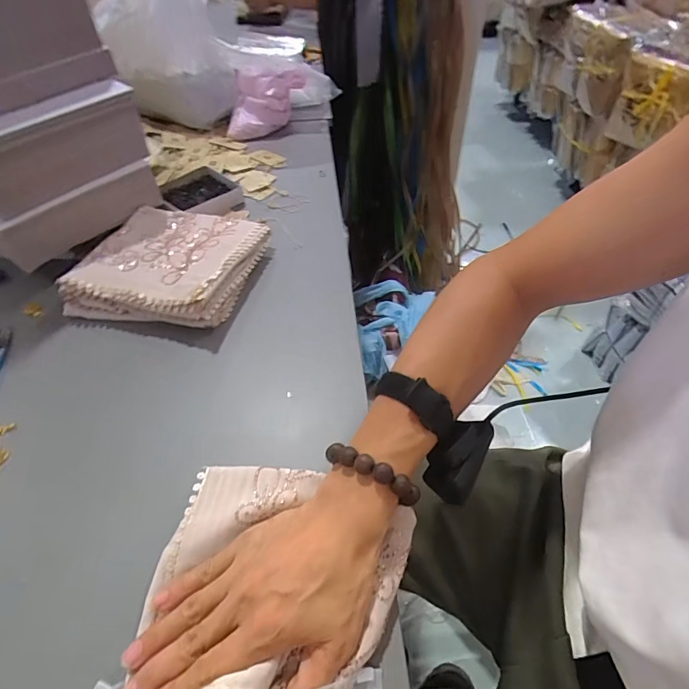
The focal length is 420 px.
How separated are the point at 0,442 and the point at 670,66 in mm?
1734

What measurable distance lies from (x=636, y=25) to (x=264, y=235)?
5.254 ft

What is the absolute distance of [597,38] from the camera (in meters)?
1.499

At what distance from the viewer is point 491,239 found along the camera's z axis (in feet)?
5.876

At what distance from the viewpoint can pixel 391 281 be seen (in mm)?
1164

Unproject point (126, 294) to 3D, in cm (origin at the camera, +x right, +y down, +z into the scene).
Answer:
(-24.1, -5.5, 46.9)

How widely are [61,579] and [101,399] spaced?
177mm

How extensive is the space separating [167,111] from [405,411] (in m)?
0.801

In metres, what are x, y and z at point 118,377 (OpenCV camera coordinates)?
(-0.259, 0.038, 0.486)

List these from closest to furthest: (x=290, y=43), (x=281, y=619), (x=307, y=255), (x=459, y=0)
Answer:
(x=281, y=619), (x=307, y=255), (x=459, y=0), (x=290, y=43)

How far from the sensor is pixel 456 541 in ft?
1.409

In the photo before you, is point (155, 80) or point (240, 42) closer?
point (155, 80)

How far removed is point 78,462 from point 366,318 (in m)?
0.796

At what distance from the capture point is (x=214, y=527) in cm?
31.9

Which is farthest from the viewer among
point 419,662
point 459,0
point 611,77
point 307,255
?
point 611,77

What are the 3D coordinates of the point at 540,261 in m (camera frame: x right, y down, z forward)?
(0.142, -0.060, 0.308)

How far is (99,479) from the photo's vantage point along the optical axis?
444mm

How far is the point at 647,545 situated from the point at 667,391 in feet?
0.339

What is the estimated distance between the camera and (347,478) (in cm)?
30.4

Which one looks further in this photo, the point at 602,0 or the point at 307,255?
the point at 602,0

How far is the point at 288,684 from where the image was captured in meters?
0.262

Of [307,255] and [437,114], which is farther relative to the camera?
[437,114]

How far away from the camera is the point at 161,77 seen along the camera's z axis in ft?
2.499
